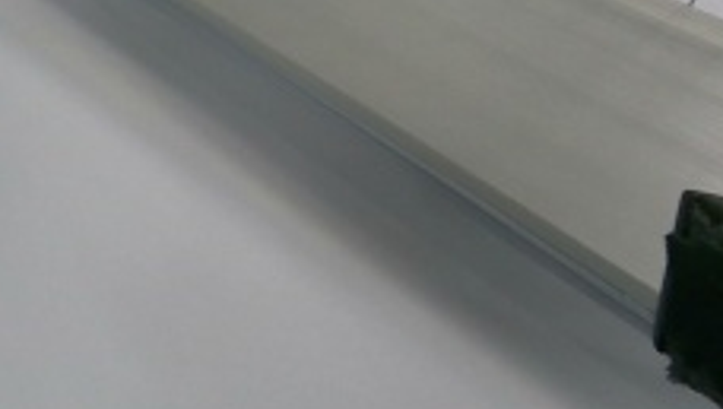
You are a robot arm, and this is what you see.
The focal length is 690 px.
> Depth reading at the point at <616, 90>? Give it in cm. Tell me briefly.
Roughly 29.2 cm from the viewpoint.
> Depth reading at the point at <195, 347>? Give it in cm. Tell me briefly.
Roughly 22.2 cm from the viewpoint.
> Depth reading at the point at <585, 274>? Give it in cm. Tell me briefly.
Roughly 24.8 cm from the viewpoint.
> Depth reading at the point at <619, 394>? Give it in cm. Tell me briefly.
Roughly 22.6 cm from the viewpoint.
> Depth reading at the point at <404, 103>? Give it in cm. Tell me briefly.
Roughly 27.8 cm from the viewpoint.
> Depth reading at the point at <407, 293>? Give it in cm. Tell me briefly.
Roughly 24.1 cm from the viewpoint.
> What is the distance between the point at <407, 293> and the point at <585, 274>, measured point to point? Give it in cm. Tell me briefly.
That's roughly 6.0 cm.
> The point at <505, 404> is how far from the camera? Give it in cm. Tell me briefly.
I'd say 22.1 cm.
